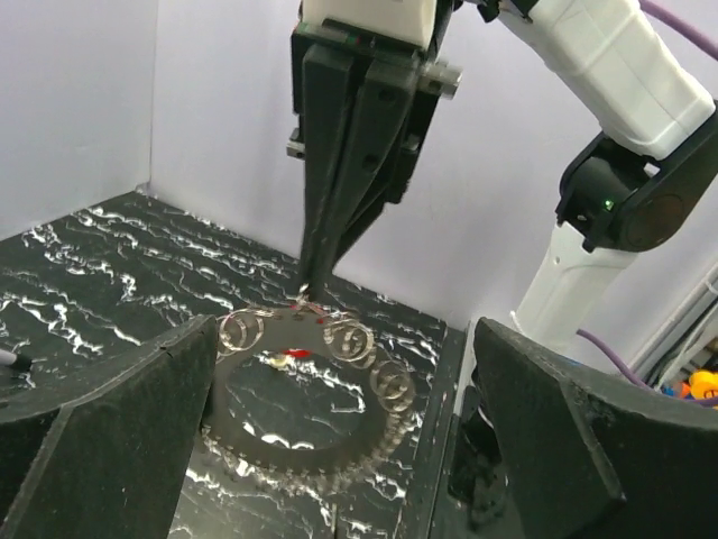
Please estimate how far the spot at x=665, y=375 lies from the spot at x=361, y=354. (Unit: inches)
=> Best guess: 29.1 in.
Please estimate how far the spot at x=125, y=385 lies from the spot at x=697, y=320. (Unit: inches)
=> Best guess: 33.3 in.
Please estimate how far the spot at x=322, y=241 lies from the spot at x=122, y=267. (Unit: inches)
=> Best guess: 23.5 in.
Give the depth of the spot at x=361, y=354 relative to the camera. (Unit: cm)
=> I'd say 23.0 cm.
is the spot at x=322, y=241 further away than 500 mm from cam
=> No.
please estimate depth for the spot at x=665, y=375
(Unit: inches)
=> Depth: 28.9 in.
